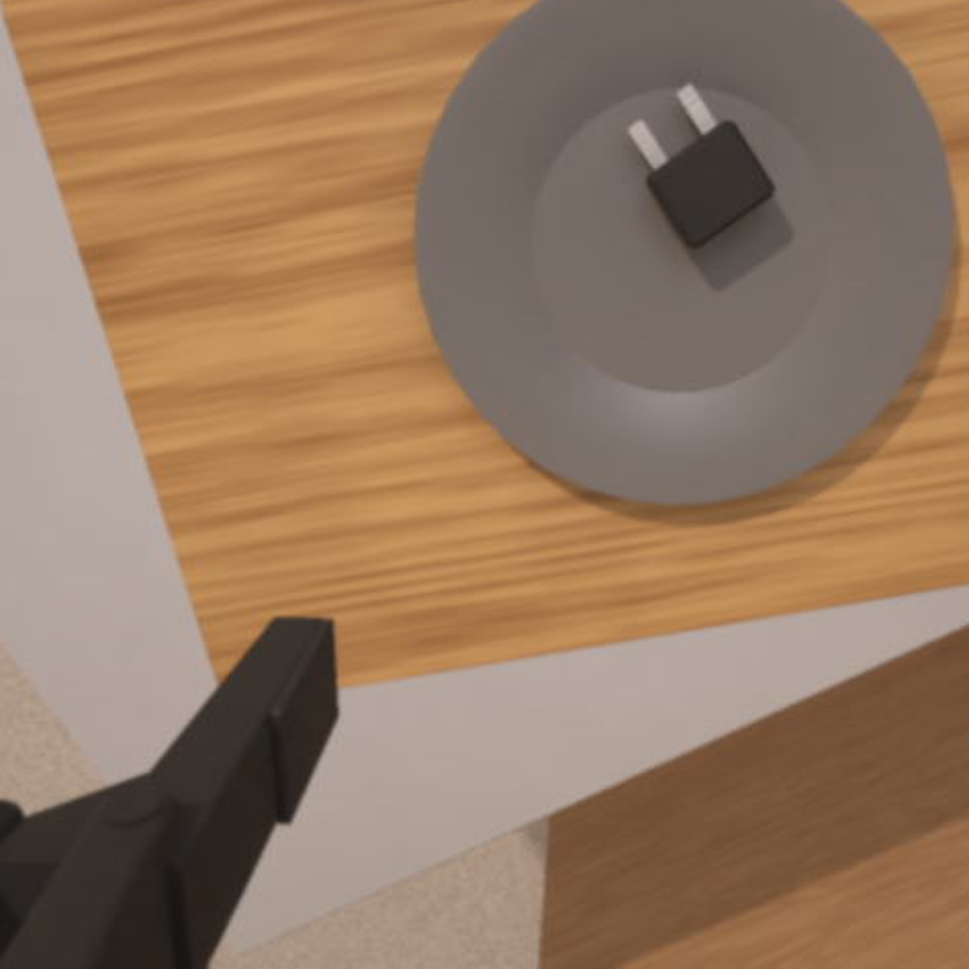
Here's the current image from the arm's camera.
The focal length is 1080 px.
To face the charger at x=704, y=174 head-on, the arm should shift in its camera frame up.
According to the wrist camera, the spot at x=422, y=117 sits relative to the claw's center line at eight centimetres up.
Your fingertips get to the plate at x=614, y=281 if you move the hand zero centimetres to the left, one centimetre up and thirty-one centimetres forward.
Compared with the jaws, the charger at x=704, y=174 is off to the right.
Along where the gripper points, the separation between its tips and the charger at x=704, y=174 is twenty-nine centimetres.
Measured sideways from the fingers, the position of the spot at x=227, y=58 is fifteen centimetres to the left.
